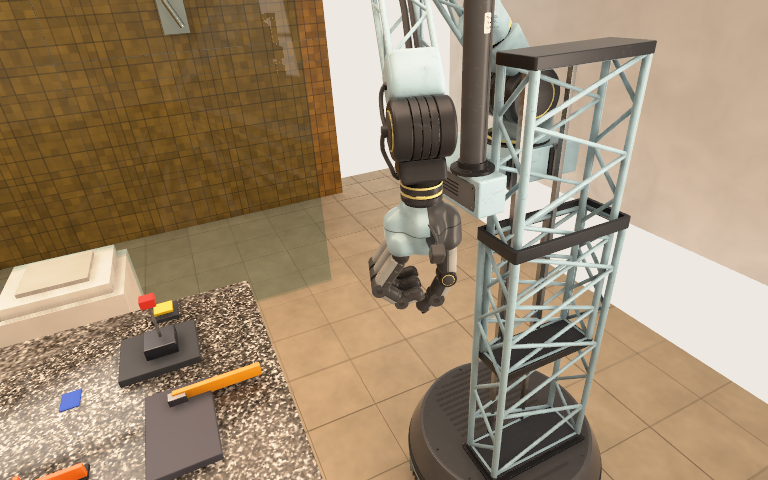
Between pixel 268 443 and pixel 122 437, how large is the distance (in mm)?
274

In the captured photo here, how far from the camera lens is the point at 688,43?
2570mm

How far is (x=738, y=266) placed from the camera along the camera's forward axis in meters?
2.624

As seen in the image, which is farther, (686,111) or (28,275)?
(686,111)

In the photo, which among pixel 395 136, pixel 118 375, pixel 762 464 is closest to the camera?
pixel 395 136

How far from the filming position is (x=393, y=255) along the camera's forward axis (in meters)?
0.648

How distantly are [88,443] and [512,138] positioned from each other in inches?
42.13

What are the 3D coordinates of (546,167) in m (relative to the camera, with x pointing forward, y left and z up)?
(1.051, -0.375, 0.167)

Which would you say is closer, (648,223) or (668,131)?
(668,131)

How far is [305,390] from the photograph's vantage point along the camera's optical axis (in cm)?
202.8

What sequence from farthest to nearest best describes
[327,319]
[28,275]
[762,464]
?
[327,319] > [28,275] > [762,464]

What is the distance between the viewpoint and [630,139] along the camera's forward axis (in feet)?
3.144

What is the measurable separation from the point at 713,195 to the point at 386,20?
281.3 cm

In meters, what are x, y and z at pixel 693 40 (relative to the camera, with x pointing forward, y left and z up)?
(2.543, -1.726, 1.113)

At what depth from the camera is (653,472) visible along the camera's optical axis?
160.8 cm

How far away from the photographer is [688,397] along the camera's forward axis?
74.14 inches

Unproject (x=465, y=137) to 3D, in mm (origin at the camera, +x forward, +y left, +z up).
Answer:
(874, -156, 196)

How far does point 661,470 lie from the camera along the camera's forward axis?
63.52 inches

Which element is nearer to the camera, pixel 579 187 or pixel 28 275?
pixel 579 187

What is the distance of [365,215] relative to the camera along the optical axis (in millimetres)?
3571

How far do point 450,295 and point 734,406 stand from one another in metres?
1.328

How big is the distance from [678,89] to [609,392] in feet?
6.159

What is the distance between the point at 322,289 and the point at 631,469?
173.6cm
